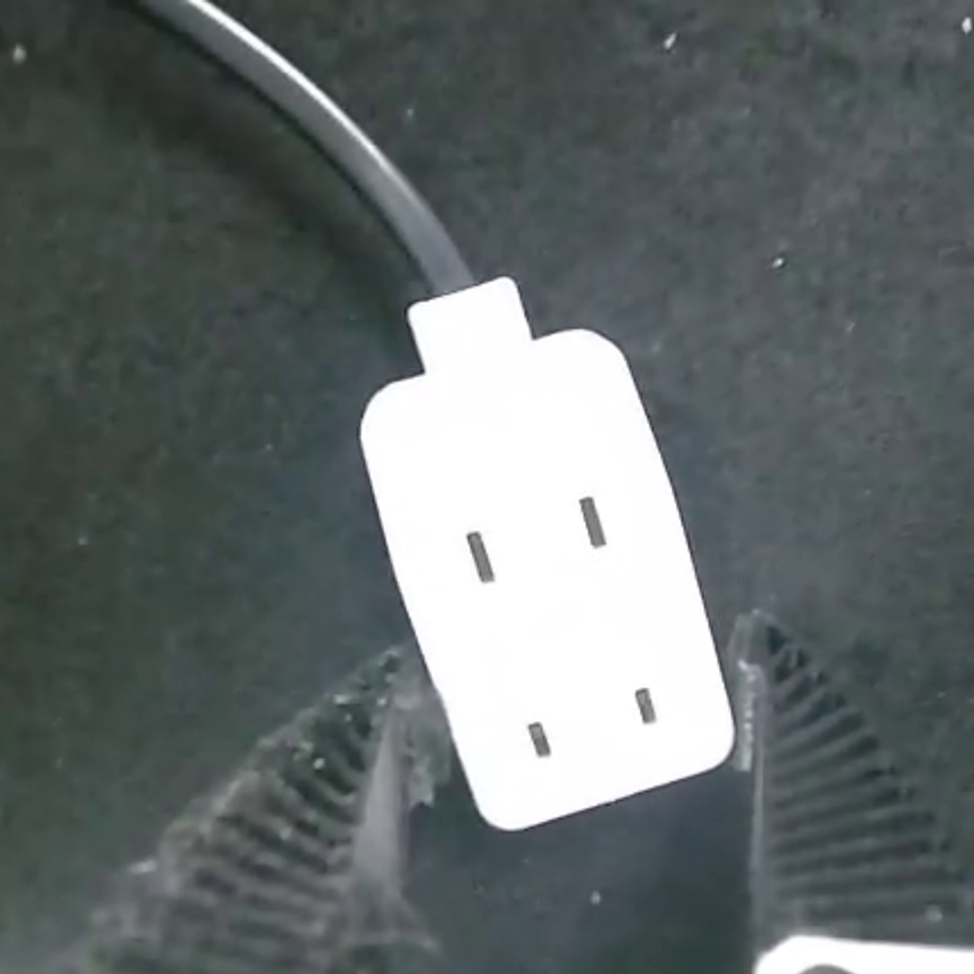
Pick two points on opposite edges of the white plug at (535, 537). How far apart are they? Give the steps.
Actual span ≈ 5.7 cm
Edge pixels: (458, 294), (618, 798)
Span in the image = √((618 - 458)² + (798 - 294)²) = 529 px
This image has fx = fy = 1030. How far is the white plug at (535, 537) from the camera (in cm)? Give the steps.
Distance from the camera = focal length · actual span / span in the image = 1030 · 5.7 / 529 = 11.1 cm
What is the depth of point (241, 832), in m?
0.093
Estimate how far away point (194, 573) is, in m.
0.124
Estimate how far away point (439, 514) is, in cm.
11.1
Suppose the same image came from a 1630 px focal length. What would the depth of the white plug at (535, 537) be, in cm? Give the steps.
Distance from the camera = focal length · actual span / span in the image = 1630 · 5.7 / 529 = 17.6 cm
